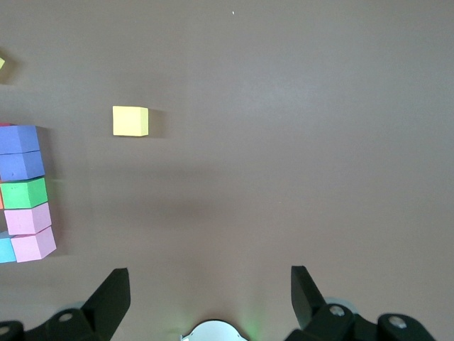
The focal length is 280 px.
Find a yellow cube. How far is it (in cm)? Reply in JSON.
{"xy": [130, 118], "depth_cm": 59.0}
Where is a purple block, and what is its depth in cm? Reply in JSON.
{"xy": [32, 220], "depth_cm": 63.0}
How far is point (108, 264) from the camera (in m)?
0.714
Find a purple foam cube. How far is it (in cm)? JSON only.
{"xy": [30, 246], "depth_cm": 63.9}
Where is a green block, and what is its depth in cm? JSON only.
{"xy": [29, 193], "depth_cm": 62.2}
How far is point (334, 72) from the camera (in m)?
0.631
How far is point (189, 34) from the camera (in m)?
0.618
